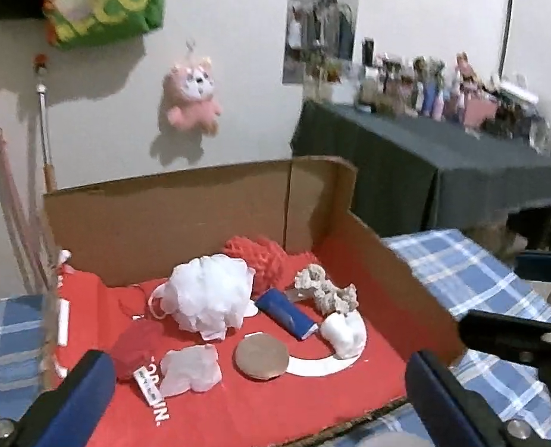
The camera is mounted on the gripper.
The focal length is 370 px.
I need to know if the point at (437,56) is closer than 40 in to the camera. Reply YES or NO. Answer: NO.
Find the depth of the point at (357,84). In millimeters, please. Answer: 1266 mm.
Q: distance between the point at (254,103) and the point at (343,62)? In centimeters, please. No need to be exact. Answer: 38 cm.
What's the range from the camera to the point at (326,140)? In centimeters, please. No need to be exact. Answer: 122 cm.
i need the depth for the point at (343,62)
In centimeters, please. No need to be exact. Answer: 128 cm.
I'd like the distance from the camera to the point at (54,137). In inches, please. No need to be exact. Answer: 40 in.
